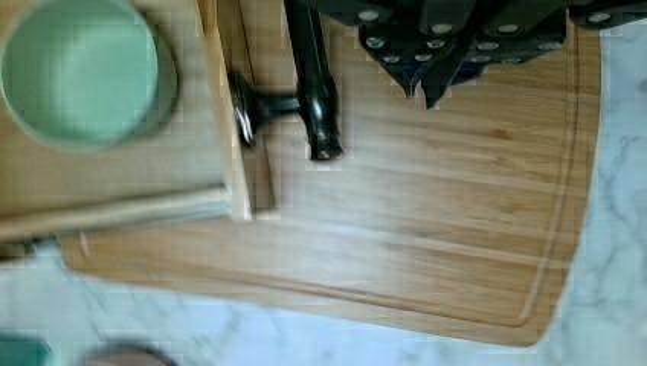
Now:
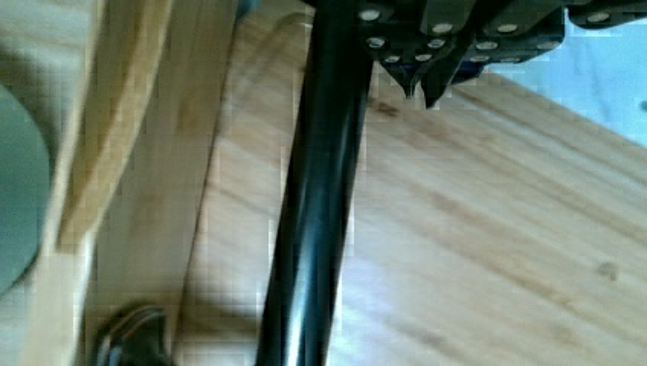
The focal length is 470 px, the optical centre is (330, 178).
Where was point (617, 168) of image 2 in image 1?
out of view
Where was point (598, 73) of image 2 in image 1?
out of view
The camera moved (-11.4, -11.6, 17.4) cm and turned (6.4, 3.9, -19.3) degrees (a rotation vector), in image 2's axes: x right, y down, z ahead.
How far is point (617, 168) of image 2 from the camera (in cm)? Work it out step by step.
In image 1: out of view, so can't triangulate
Depth ≈ 22.5 cm
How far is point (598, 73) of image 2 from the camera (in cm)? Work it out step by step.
In image 1: out of view, so can't triangulate
Depth ≈ 24.7 cm
